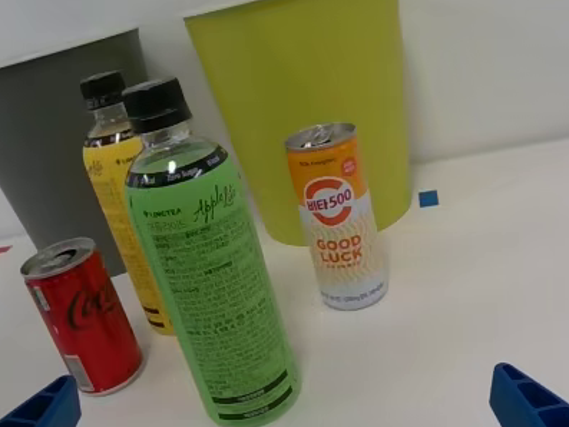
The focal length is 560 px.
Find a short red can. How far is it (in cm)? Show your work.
Pixel: (73, 294)
Opposite edges: (50, 245), (122, 387)
Size in the image = sqrt((122 - 50)^2 + (387 - 245)^2) = 159 px
Physical size ≈ 11.5 cm
Distance from the camera = focal length * physical size / size in the image = 560 * 11.5 / 159 = 40.5 cm
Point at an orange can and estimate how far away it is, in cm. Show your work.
Pixel: (327, 172)
Opposite edges: (317, 125), (358, 307)
Size in the image = sqrt((358 - 317)^2 + (307 - 125)^2) = 187 px
Physical size ≈ 13.9 cm
Distance from the camera = focal length * physical size / size in the image = 560 * 13.9 / 187 = 41.6 cm
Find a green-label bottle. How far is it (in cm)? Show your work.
Pixel: (194, 217)
Opposite edges: (152, 268), (257, 237)
Size in the image = sqrt((257 - 152)^2 + (268 - 237)^2) = 109 px
Physical size ≈ 5.9 cm
Distance from the camera = focal length * physical size / size in the image = 560 * 5.9 / 109 = 30.3 cm
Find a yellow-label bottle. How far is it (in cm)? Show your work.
Pixel: (108, 154)
Opposite edges: (99, 75), (136, 293)
Size in the image = sqrt((136 - 99)^2 + (293 - 75)^2) = 221 px
Physical size ≈ 17.0 cm
Distance from the camera = focal length * physical size / size in the image = 560 * 17.0 / 221 = 43.1 cm
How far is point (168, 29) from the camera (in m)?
0.625
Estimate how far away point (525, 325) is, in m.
0.367
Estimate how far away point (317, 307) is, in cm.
44.6
